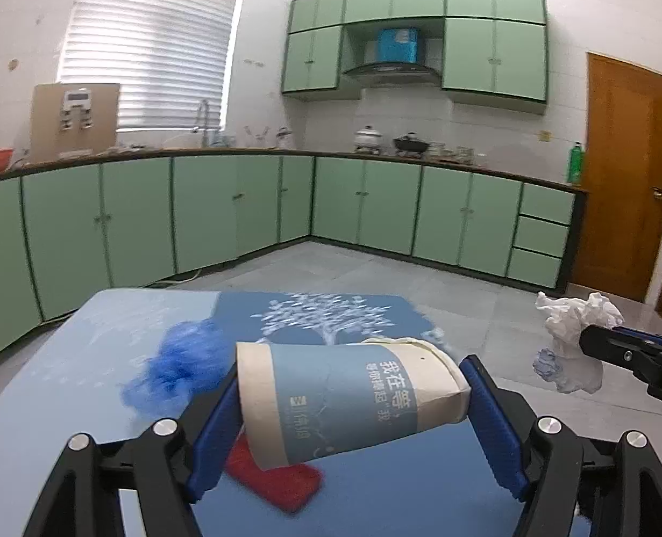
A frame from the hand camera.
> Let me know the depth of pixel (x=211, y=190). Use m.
1.85 m
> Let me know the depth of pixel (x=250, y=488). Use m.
0.21 m
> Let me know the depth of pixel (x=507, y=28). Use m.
1.62 m
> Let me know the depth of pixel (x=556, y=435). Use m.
0.06 m
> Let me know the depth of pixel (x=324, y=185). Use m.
2.66 m
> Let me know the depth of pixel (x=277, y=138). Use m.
2.89 m
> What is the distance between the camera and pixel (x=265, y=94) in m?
2.63 m
